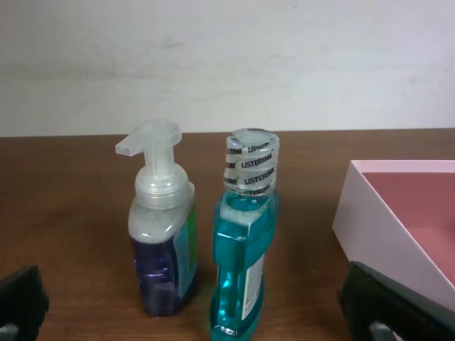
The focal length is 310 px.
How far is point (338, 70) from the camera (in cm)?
56.6
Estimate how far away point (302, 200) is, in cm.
41.9
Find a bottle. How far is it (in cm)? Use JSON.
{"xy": [162, 230], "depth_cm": 22.2}
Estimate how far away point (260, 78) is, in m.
0.573
